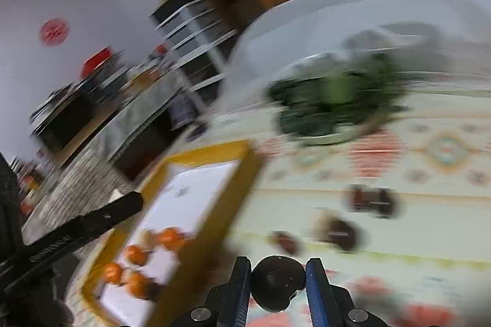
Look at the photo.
The small dark round fruit at pixel 278,284 is the goal; which way does the tray at pixel 236,201 move relative to the camera: farther or closer? -> closer
Going by the picture alone, is the small dark round fruit at pixel 278,284 up or down from the tray at pixel 236,201? One word. -> down
Is the measured width of the small dark round fruit at pixel 278,284 above 40 millimeters? Yes or no? -> no
